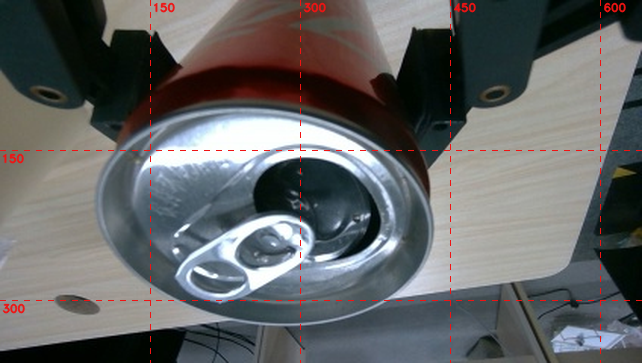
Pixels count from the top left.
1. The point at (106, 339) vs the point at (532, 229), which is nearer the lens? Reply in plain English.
For the point at (106, 339) versus the point at (532, 229), closer to the camera is the point at (532, 229).
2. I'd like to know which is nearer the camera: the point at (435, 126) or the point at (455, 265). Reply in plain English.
Of the point at (435, 126) and the point at (455, 265), the camera is closer to the point at (435, 126).
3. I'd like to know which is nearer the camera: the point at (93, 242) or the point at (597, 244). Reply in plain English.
In the comparison between the point at (93, 242) and the point at (597, 244), the closer to the camera is the point at (93, 242).
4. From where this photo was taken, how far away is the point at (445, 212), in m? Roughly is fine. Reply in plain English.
The point at (445, 212) sits 0.28 m from the camera.
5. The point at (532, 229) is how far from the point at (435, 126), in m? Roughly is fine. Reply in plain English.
Taking depth into account, the point at (435, 126) and the point at (532, 229) are 0.27 m apart.
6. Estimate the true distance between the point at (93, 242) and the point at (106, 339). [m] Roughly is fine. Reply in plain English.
The straight-line distance between the point at (93, 242) and the point at (106, 339) is 1.27 m.
